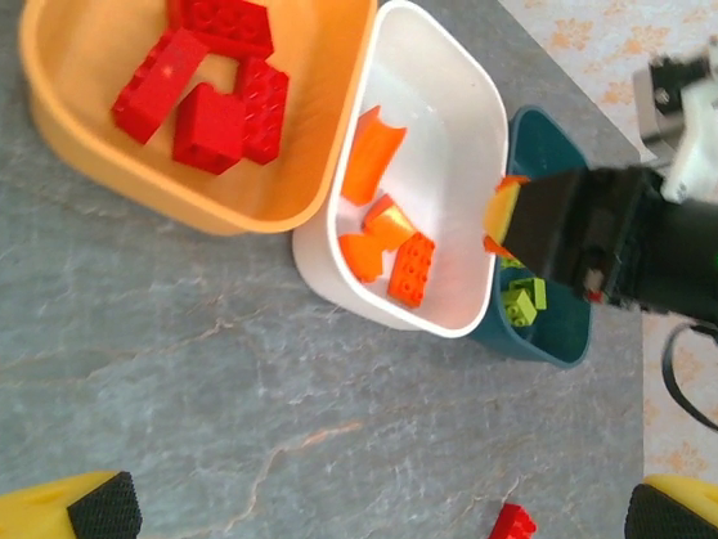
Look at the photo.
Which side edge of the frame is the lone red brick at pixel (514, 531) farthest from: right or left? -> Left
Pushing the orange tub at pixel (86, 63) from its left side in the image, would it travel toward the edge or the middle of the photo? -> The middle
